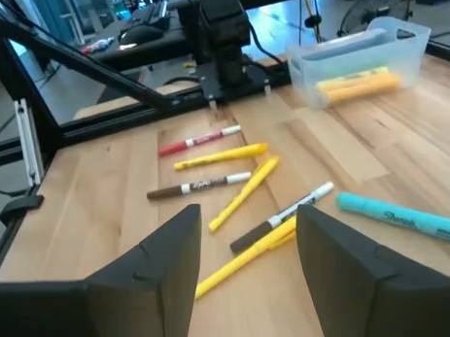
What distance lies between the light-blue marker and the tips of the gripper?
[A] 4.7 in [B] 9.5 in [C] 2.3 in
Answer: B
